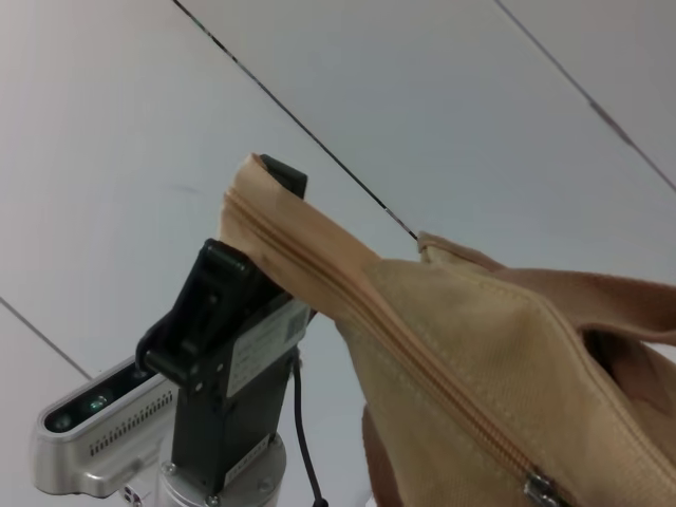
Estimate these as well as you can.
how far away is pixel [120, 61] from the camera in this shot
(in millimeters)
Around 700 mm
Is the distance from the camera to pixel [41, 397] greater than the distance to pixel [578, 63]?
Yes
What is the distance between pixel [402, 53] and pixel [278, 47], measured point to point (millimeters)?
Around 140 mm
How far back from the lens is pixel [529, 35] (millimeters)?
Around 552 mm
